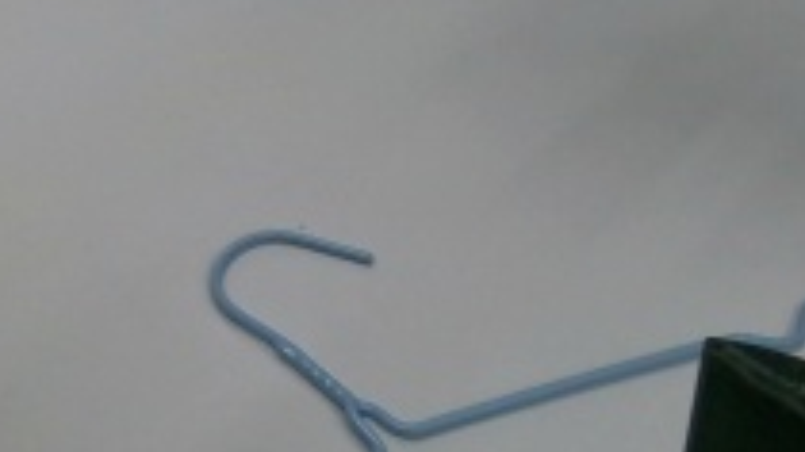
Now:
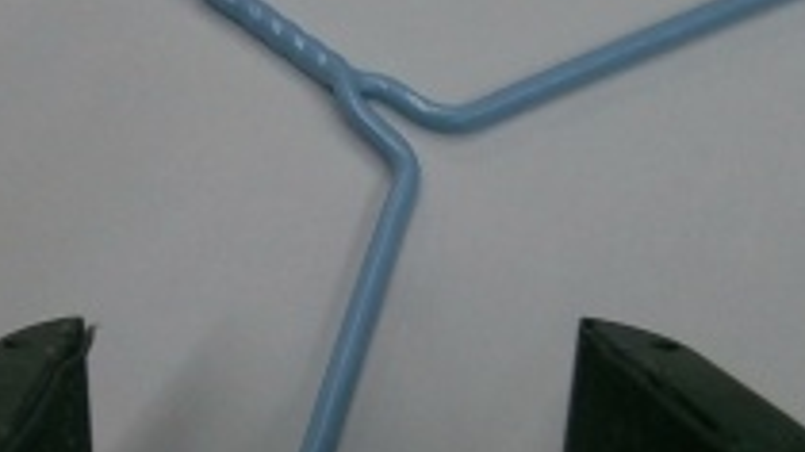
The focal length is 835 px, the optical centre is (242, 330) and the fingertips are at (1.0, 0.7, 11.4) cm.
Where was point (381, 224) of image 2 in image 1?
out of view
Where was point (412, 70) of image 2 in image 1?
[391, 401]
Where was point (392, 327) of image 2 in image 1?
out of view
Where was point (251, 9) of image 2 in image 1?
[303, 362]
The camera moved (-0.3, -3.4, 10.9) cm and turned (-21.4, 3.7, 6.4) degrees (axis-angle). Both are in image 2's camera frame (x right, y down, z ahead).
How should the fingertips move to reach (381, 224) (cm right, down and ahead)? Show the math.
In image 1: out of view, so can't triangulate
Depth: about 13.5 cm
Right of the camera = (x - centre x) * depth / focal length = (381 - 242) * 13.5 / 835 = 2.2 cm
Down from the camera = (y - centre y) * depth / focal length = (224 - 330) * 13.5 / 835 = -1.7 cm
From the fingertips = (right, down, depth) - fingertips = (2.2, -1.7, 13.5) - (1.0, 0.7, 11.4) = (1.2, -2.4, 2.1) cm
Between the fingers? no
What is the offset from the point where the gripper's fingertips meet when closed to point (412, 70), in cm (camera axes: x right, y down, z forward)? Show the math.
In image 1: (391, 401)
Lens distortion: small
With the camera's turn undone = (391, 401) rotated by (21.4, -3.7, -6.4) degrees = (330, 68)
Shift in x = 330 - 412 = -82 px
Pixels from centre = 330 - 242 = 88 px
Depth = (focal length * move right - pixels from centre * move ahead) / shift = (835 * (-0.3) - 88 * 10.9) / (-82) = (-250.5 - 959.2) / (-82) = -1209.7 / (-82) = 14.8 cm
Right of the camera = (x - centre x) * depth / focal length = (412 - 242) * 14.8 / 835 = 3.0 cm
Down from the camera = (y - centre y) * depth / focal length = (70 - 330) * 14.8 / 835 = -4.6 cm
From the fingertips = (right, down, depth) - fingertips = (3.0, -4.6, 14.8) - (1.0, 0.7, 11.4) = (2.0, -5.3, 3.4) cm
Between the fingers? no
